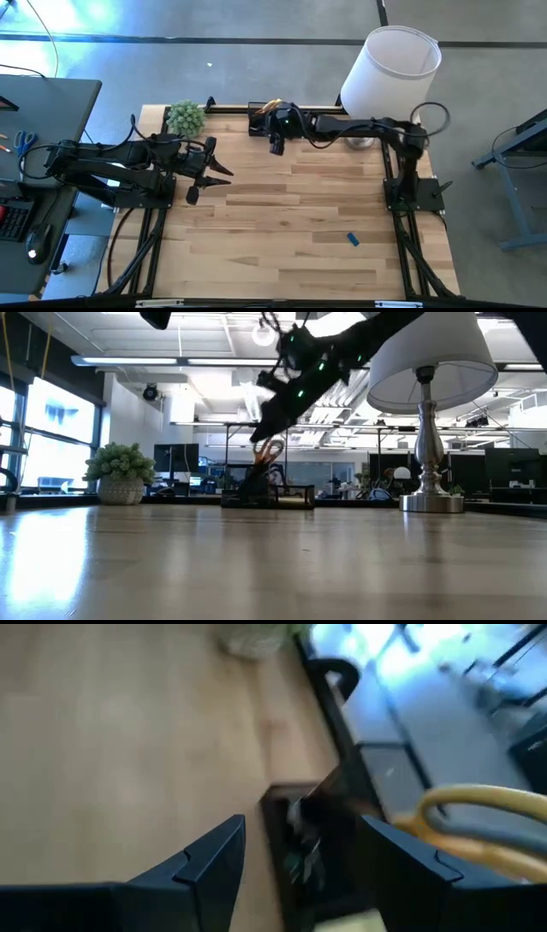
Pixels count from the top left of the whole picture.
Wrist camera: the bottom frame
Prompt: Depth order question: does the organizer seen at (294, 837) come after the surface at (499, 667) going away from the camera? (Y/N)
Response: N

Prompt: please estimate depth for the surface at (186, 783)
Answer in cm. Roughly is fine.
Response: 25

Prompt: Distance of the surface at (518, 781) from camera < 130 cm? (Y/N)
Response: N

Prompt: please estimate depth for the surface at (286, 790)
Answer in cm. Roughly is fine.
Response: 25

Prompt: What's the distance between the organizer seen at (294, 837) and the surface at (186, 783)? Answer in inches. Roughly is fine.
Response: 4

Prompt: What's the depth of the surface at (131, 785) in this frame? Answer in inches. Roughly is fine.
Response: 9

